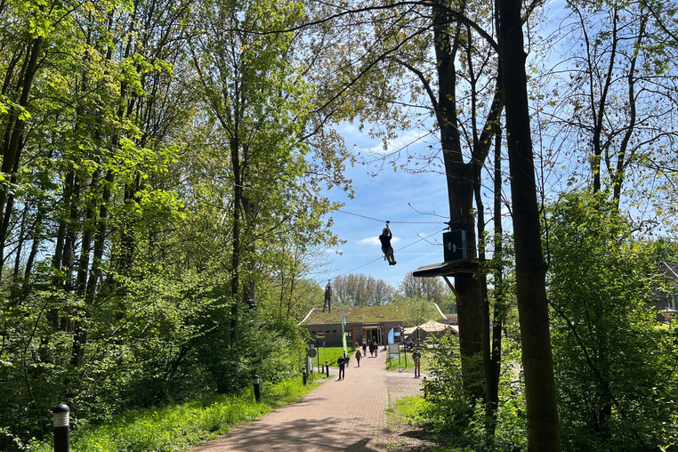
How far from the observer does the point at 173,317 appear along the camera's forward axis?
9.69m

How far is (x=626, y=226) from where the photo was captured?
22.3 ft

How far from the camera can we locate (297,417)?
1129 cm

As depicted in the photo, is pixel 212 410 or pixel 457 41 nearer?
pixel 457 41

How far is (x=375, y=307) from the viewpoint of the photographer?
6591 cm

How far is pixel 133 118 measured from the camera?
12.1 metres

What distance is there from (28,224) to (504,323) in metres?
9.82

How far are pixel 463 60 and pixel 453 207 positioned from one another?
333 cm

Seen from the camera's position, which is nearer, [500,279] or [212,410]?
[500,279]

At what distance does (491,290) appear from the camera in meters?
7.06

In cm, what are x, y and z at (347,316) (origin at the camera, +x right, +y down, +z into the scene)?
(123, 1311, 6207)

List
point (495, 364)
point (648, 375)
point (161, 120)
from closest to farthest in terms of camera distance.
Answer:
point (648, 375) < point (495, 364) < point (161, 120)

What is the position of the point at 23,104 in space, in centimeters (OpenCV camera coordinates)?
(-549, -211, 745)

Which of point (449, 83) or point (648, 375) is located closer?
point (648, 375)

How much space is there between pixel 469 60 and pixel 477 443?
626 centimetres

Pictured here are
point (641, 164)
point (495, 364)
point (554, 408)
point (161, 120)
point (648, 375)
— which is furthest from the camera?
point (161, 120)

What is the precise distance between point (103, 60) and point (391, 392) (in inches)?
584

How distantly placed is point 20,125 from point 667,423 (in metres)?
11.0

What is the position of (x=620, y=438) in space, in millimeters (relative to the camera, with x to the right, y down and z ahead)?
(3649, 2750, 5537)

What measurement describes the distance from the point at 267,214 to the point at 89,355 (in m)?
10.6

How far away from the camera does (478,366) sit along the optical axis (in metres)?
8.71

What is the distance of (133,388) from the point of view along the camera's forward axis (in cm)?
1085

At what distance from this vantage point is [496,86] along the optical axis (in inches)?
300
